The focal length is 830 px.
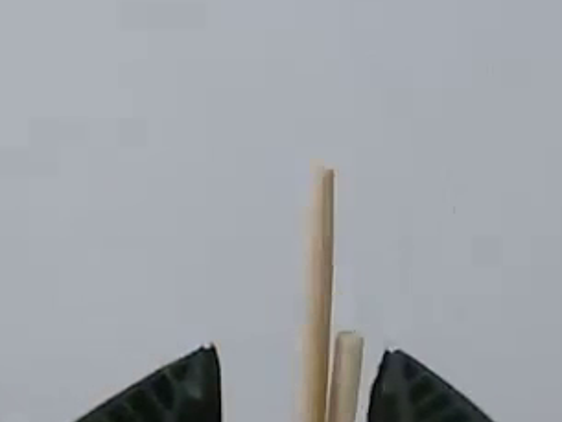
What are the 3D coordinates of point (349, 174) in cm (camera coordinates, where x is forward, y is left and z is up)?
(41.9, -3.4, 1.9)

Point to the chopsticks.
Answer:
[321, 319]

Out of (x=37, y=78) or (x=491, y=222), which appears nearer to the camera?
(x=491, y=222)

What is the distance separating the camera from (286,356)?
498 mm

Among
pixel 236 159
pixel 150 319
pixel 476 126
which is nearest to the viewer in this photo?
pixel 476 126

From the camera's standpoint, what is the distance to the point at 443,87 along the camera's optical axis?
1.232 feet

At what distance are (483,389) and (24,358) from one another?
1.119 feet

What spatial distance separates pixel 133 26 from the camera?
435 millimetres

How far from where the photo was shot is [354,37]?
0.38 meters

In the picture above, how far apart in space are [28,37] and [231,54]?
0.13 meters

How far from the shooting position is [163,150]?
465mm

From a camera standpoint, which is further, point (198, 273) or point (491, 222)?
point (198, 273)

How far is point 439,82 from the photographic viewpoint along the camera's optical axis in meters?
0.38

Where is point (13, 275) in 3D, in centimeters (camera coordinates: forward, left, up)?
(57.4, 18.4, -4.4)

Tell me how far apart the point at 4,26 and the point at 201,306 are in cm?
19.9

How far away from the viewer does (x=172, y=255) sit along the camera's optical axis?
1.641 feet

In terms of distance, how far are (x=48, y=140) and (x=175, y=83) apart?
0.350 feet

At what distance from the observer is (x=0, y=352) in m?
0.62
